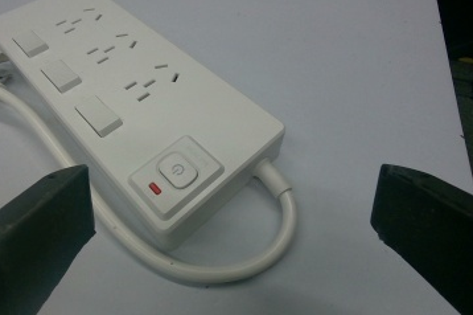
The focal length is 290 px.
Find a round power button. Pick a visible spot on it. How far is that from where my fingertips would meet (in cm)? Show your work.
Where the fingertips would meet: pixel (227, 172), depth ≈ 11.2 cm
Round power button: pixel (180, 171), depth ≈ 13.7 cm
Forward = object depth - fingertip depth = 13.7 - 11.2 = 2.5 cm
Right of the fingertips ≈ -2.0 cm
Down from the fingertips ≈ 0.1 cm
Distance = √(forward² + right² + down²) = √(2.5² + (-2.0)² + 0.1²) = 3.2 cm
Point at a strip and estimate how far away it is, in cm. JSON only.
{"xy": [143, 97], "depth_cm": 16.5}
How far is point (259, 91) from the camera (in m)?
0.201
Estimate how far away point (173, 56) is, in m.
0.184
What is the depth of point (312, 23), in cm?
24.4
